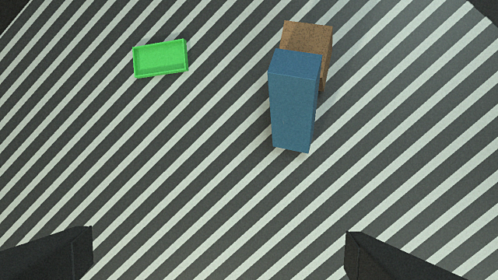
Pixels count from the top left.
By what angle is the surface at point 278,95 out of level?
60 deg
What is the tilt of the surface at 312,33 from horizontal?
0 deg
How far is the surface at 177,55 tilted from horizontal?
0 deg
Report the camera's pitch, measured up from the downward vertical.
13 deg
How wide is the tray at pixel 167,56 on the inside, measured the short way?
4 centimeters
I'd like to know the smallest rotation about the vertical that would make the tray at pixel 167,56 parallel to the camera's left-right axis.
5 deg
